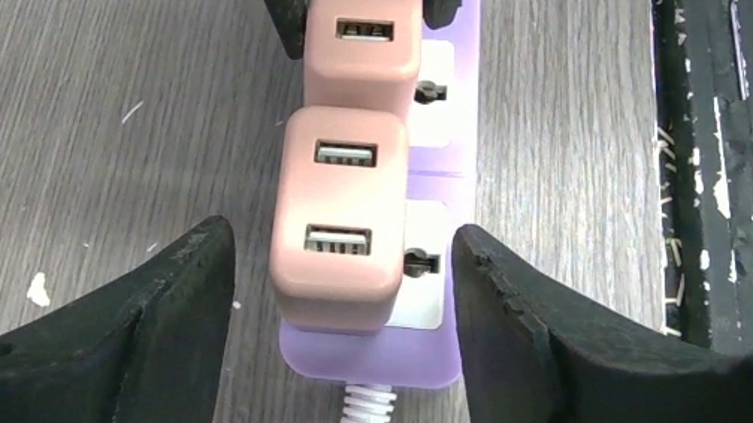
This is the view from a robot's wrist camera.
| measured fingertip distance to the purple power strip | 3.5 centimeters |
